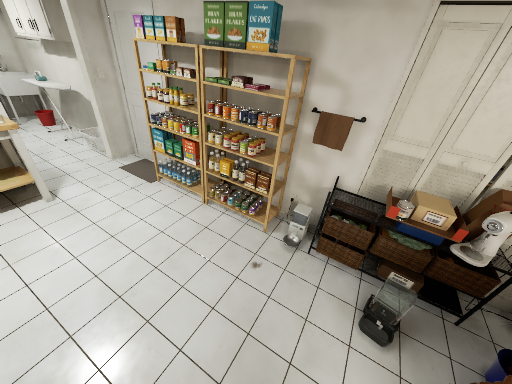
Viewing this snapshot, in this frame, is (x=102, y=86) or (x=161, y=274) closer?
(x=161, y=274)

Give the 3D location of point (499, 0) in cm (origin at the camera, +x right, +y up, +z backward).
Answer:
(130.3, 102.5, -111.5)

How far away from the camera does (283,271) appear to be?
73.60 inches

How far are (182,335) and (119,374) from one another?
0.359 metres

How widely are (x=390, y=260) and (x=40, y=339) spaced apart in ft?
7.988

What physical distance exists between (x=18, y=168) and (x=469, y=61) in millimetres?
4116

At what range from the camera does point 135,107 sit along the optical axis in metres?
3.072

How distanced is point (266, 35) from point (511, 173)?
1878 mm

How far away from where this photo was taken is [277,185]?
220.6 centimetres

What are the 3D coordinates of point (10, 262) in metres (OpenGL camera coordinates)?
(-1.979, -0.568, -1.680)

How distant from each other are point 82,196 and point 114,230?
822 millimetres

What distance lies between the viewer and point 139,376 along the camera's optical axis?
118.3 centimetres

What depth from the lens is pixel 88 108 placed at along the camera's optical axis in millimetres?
3730

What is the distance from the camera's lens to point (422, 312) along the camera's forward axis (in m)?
1.676

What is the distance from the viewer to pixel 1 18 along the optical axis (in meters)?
3.838

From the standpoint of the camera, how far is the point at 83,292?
154.0 cm

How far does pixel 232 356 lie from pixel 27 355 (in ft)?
3.893

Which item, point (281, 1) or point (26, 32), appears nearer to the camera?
point (281, 1)

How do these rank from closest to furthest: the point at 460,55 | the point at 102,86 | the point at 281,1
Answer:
1. the point at 460,55
2. the point at 281,1
3. the point at 102,86

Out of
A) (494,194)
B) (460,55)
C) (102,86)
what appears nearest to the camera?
(460,55)

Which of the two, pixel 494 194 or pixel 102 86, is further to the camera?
pixel 102 86

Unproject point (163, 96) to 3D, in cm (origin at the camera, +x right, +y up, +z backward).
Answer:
(-98.7, 101.9, -222.4)

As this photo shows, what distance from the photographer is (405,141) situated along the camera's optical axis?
1.598m
